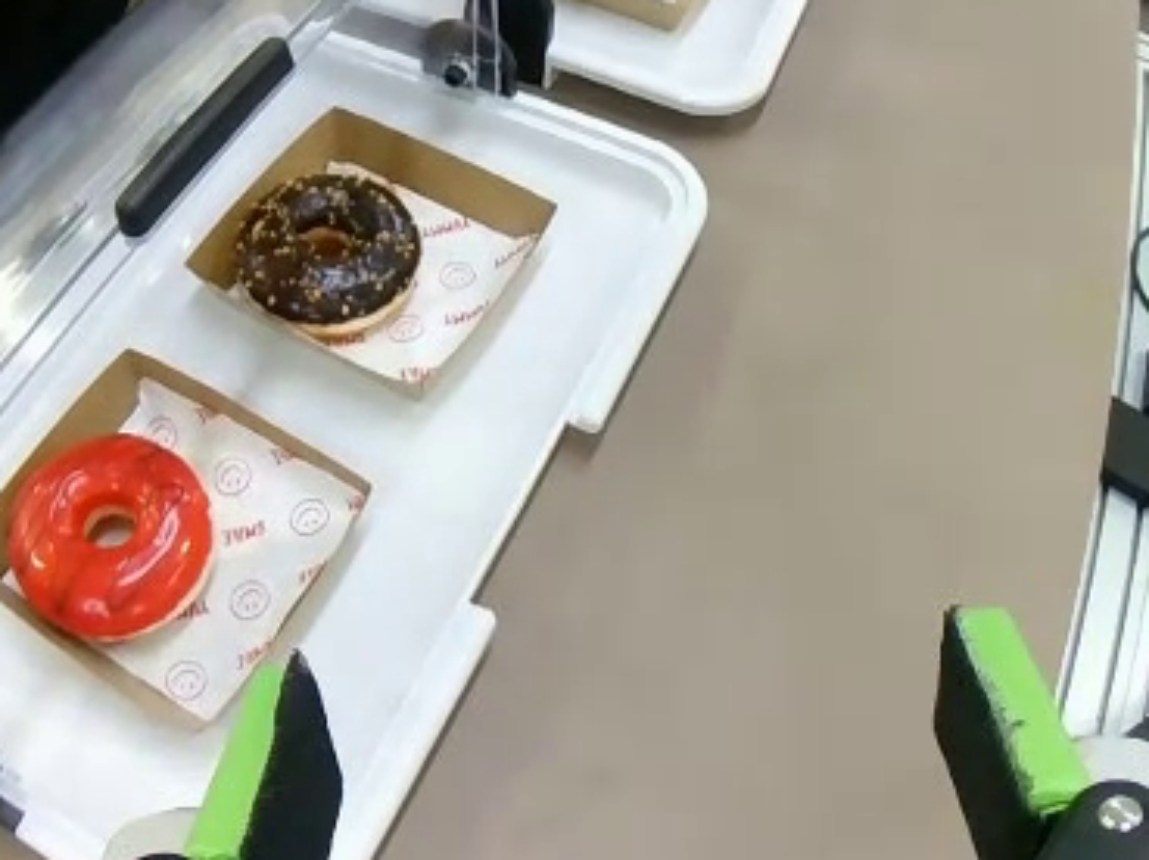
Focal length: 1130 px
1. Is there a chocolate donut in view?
yep
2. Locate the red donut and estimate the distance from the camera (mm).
(x=110, y=531), 474 mm
